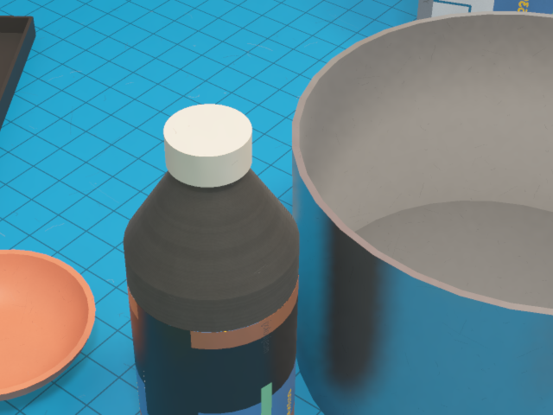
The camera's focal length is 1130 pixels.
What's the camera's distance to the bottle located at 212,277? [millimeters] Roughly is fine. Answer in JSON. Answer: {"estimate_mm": 389}
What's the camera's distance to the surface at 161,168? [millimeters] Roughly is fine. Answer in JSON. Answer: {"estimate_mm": 626}
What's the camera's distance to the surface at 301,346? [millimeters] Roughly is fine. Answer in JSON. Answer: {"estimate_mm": 500}
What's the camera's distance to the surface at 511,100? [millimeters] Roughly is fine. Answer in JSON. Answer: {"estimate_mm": 562}
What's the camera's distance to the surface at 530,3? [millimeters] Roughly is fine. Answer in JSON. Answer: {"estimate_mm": 634}
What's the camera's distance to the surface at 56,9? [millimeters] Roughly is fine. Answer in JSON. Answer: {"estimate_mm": 756}
